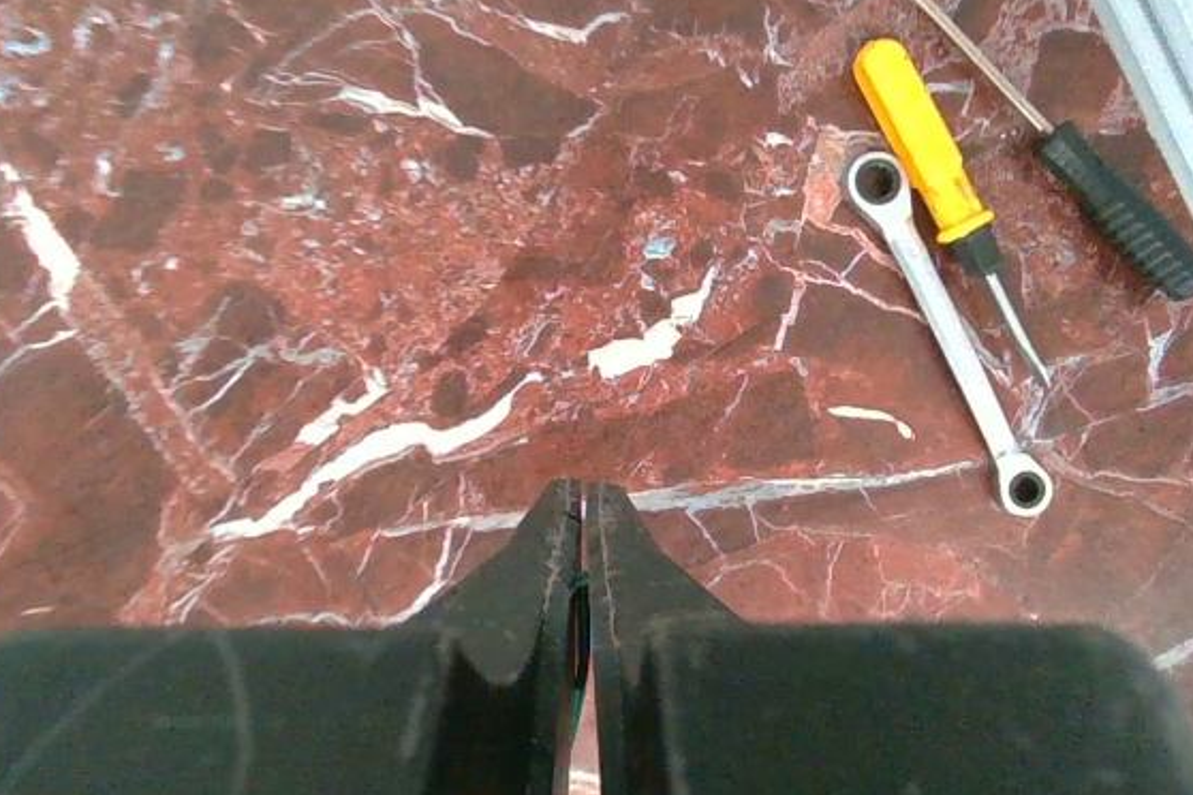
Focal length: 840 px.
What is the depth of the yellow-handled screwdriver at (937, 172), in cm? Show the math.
Real span ≈ 13.2 cm
Edges: (872, 44), (1048, 386)
Apparent span = √((1048 - 872)² + (386 - 44)²) = 385 px
Distance = focal length · real span / apparent span = 840 · 13.2 / 385 = 28.8 cm
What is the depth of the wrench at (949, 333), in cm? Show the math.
Real span ≈ 13.9 cm
Edges: (860, 154), (1039, 512)
Apparent span = √((1039 - 860)² + (512 - 154)²) = 400 px
Distance = focal length · real span / apparent span = 840 · 13.9 / 400 = 29.2 cm
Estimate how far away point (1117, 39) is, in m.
0.296
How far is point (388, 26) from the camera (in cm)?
28.9
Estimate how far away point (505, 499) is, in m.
0.292
